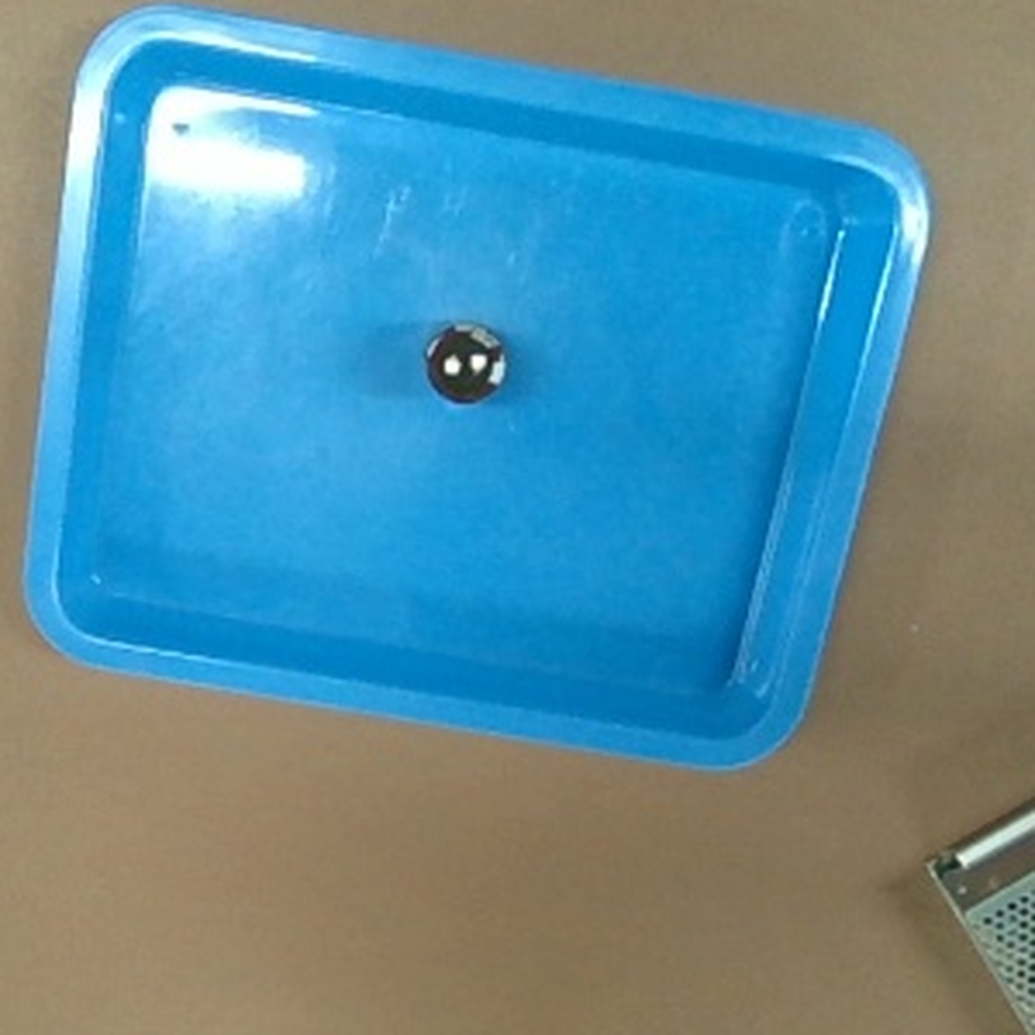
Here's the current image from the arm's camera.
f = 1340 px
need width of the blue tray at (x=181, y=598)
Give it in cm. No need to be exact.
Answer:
33 cm
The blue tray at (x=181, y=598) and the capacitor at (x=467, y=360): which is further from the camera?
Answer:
the blue tray
